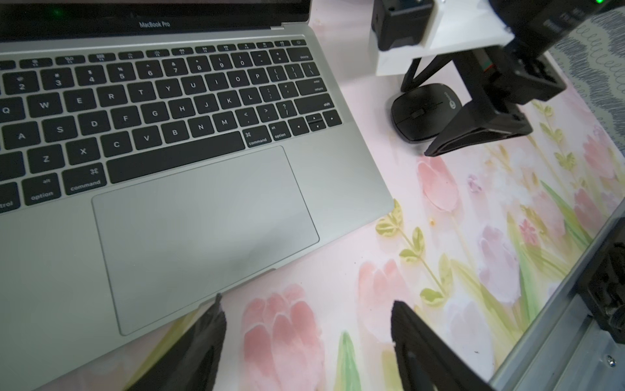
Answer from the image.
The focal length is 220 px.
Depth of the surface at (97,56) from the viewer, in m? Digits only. 0.169
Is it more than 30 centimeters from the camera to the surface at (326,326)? no
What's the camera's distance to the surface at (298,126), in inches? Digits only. 8.1
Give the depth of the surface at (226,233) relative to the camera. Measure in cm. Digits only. 16.3
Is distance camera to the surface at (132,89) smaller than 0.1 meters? no
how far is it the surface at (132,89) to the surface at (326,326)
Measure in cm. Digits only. 23.0
